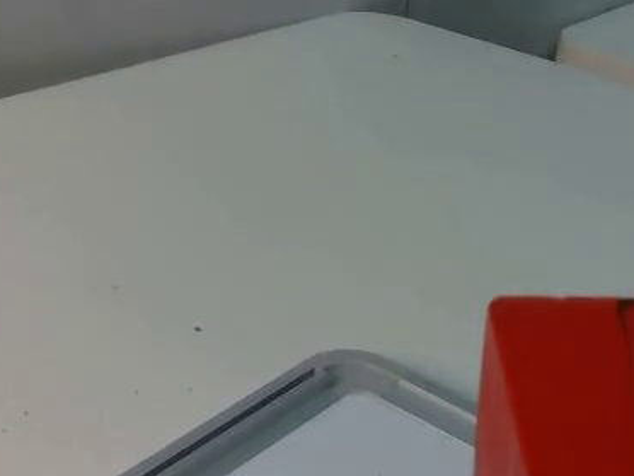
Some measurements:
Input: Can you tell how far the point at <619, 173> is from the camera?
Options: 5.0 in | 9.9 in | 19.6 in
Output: 19.6 in
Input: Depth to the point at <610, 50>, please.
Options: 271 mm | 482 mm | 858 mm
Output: 858 mm
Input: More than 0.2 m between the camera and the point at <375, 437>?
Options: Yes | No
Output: Yes
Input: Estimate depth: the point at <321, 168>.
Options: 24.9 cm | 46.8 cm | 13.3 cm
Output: 46.8 cm
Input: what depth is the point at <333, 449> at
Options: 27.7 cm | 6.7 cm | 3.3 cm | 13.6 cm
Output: 27.7 cm
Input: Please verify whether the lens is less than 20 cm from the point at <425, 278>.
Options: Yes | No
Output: No
